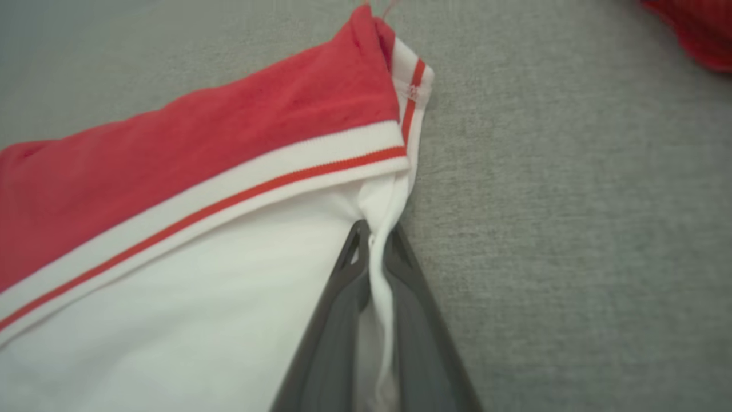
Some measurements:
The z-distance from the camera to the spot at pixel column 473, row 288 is 8 cm.
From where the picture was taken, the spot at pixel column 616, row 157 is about 9 cm away.
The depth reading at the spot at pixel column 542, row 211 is 9 cm.
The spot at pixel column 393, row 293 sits 7 cm from the camera.
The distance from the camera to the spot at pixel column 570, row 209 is 9 cm.
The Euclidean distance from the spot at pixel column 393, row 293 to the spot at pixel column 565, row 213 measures 6 cm.
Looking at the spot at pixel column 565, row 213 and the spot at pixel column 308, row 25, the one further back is the spot at pixel column 308, row 25.
